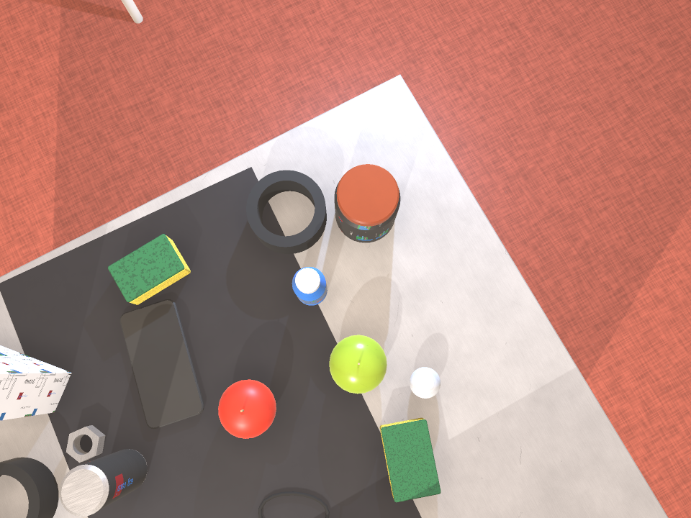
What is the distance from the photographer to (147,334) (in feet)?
2.574

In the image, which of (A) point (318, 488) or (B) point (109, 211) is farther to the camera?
(B) point (109, 211)

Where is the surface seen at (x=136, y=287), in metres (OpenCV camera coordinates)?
(-0.272, 0.037, 0.766)

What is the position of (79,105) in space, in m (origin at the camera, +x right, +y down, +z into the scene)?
(-0.766, -0.443, 1.696)

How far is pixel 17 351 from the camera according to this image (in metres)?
0.789

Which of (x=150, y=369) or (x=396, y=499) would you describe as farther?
(x=150, y=369)

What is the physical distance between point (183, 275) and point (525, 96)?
1.268 metres

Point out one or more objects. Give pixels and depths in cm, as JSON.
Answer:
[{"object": "nut", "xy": [75, 446], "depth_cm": 75.5}, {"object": "ball", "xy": [425, 383], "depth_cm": 74.3}]

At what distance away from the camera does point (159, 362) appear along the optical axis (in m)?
0.778

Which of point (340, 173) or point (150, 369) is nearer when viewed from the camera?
point (150, 369)

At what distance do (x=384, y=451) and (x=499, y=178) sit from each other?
1.097m

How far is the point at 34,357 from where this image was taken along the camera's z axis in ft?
2.582

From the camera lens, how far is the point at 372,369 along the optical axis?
721 millimetres

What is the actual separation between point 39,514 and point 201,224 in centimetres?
40.9

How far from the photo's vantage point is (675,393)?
1.550 m

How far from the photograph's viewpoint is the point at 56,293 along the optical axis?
0.803m

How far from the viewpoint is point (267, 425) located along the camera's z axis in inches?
28.59

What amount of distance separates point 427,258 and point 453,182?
0.382 ft
